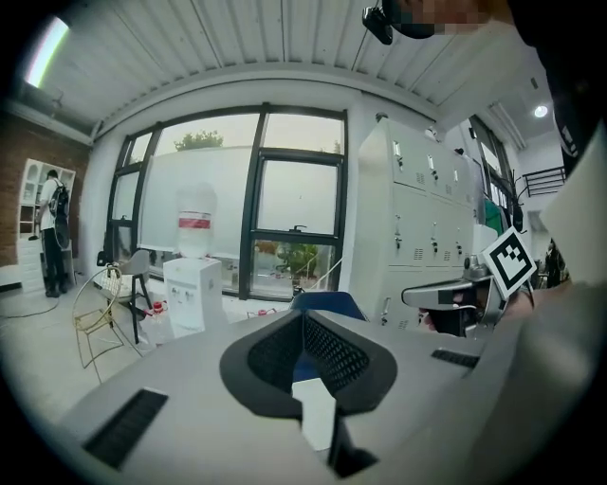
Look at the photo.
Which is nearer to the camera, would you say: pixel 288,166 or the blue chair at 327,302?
The blue chair at 327,302.

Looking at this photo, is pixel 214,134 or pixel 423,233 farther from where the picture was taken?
Pixel 214,134.

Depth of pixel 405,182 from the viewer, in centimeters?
72.0 cm.

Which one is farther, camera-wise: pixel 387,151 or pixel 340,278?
Pixel 340,278.

